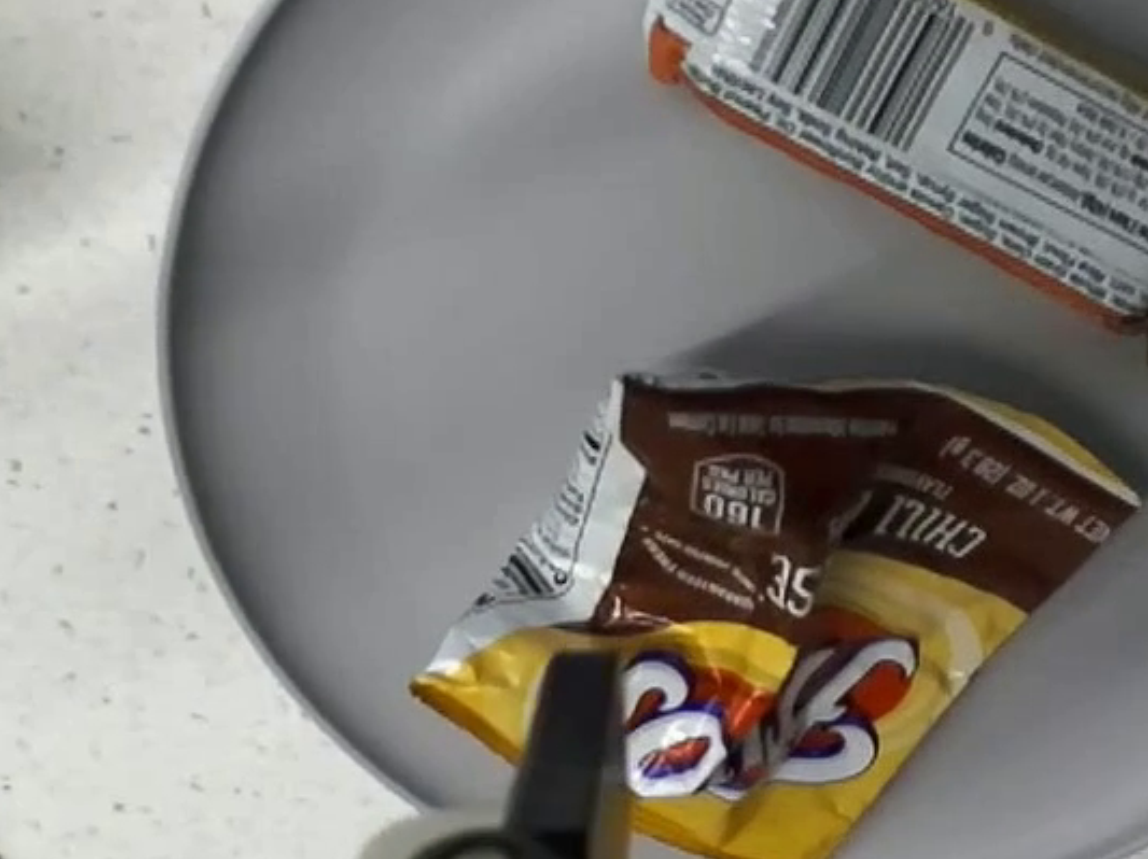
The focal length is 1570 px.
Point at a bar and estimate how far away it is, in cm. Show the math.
Position in the image: (974, 113)
Edges: (914, 219), (1024, 29)
Size in pixels = sqrt((1024 - 914)^2 + (219 - 29)^2) = 220 px
Actual size ≈ 3.7 cm
Distance from the camera = focal length * actual size / size in pixels = 1570 * 3.7 / 220 = 26.4 cm
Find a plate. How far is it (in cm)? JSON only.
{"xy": [371, 265], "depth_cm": 31.7}
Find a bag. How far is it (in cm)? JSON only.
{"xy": [774, 601], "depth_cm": 30.7}
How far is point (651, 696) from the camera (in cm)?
32.5
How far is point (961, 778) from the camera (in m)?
0.379
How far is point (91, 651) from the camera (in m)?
0.369
